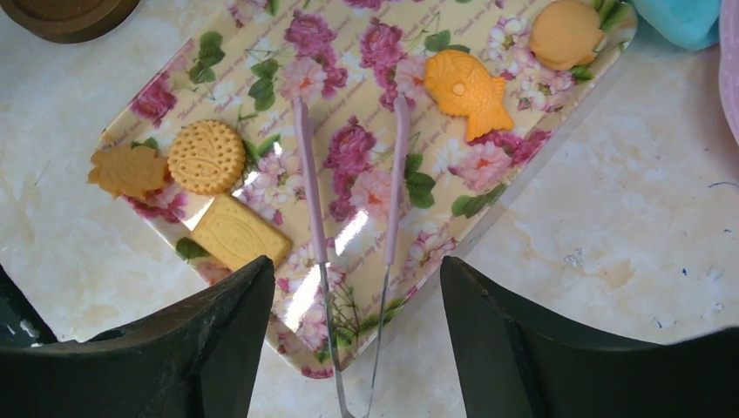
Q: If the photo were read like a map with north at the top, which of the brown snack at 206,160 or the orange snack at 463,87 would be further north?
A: the orange snack
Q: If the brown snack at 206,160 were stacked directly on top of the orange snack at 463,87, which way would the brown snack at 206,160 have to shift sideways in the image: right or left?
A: right
